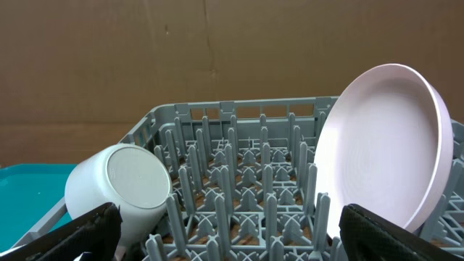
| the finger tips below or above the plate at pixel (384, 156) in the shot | below |
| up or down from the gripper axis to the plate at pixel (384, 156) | down |
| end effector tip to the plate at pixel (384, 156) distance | 21.2 cm |
